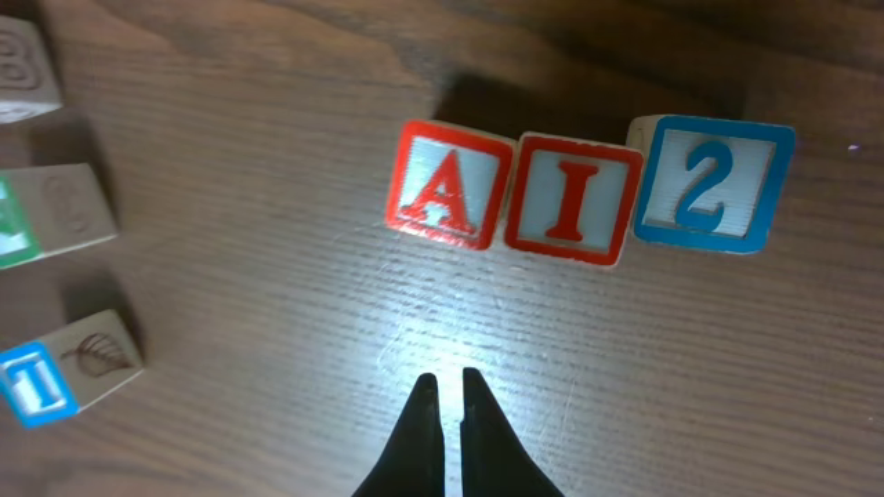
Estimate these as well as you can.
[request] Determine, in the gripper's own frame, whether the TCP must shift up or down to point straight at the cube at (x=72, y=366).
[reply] down
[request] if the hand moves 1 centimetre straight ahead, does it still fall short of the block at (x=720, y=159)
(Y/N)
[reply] Y
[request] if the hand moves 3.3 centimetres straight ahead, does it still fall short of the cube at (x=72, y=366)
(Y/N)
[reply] Y
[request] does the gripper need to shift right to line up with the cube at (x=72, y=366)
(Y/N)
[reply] N
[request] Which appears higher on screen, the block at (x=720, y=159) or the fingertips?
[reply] the block at (x=720, y=159)
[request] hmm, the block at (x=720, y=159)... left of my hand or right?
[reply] right
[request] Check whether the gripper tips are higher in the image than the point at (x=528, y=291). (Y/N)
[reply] N
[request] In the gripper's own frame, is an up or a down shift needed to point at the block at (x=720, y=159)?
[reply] up
